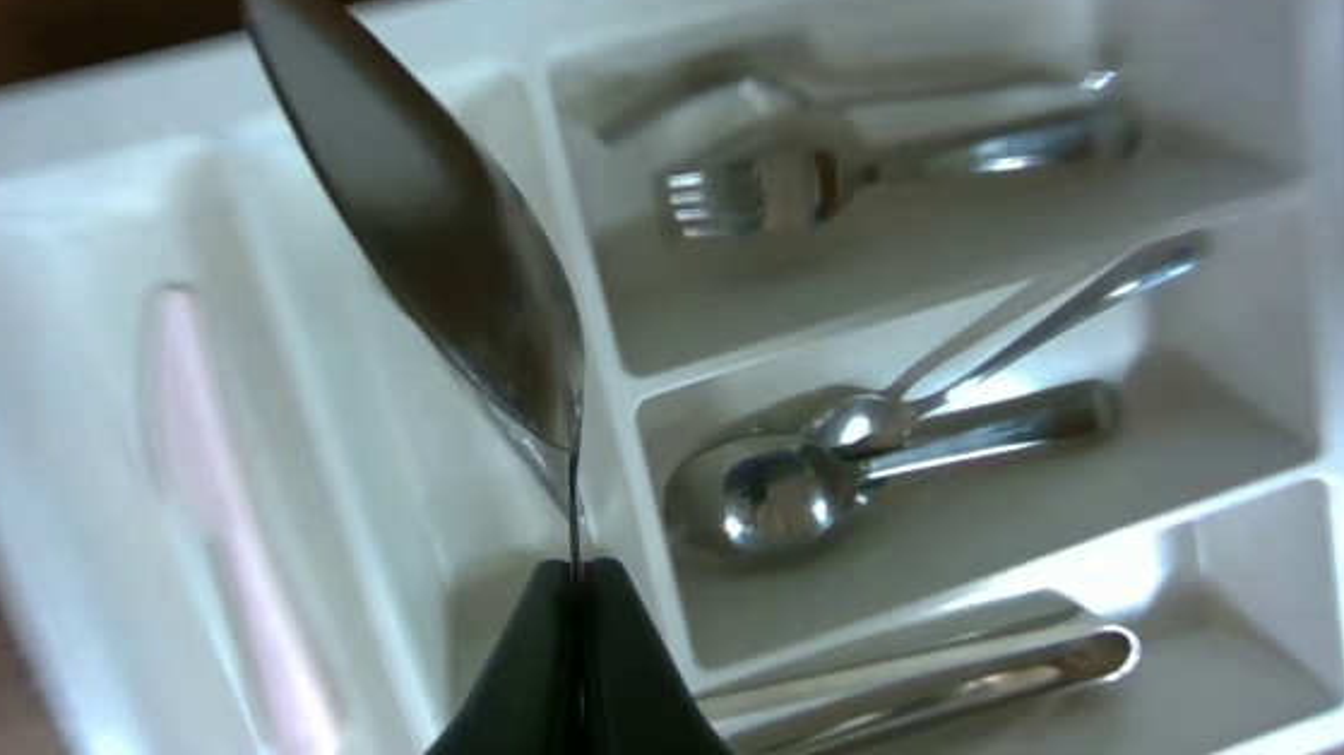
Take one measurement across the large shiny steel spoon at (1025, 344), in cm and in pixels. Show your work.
True size ~ 16.1 cm
Edges: (823, 446), (1201, 257)
Size in pixels = sqrt((1201 - 823)**2 + (446 - 257)**2) = 423 px
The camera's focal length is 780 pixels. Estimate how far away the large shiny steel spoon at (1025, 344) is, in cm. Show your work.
Distance from the camera = focal length * true size / size in pixels = 780 * 16.1 / 423 = 29.7 cm
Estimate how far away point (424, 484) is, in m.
0.277
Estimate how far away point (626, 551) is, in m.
0.251
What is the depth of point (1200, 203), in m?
0.260
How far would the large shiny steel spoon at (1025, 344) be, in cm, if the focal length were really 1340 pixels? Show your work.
Distance from the camera = focal length * true size / size in pixels = 1340 * 16.1 / 423 = 51.0 cm
